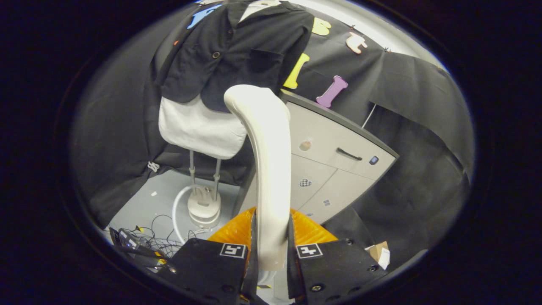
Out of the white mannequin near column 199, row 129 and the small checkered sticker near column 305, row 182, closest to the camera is the white mannequin.
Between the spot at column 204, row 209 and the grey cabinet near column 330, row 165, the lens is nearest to the grey cabinet near column 330, row 165.
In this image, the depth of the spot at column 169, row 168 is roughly 1.01 m.
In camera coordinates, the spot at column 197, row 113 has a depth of 0.33 m.
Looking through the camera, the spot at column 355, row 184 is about 0.47 m away.
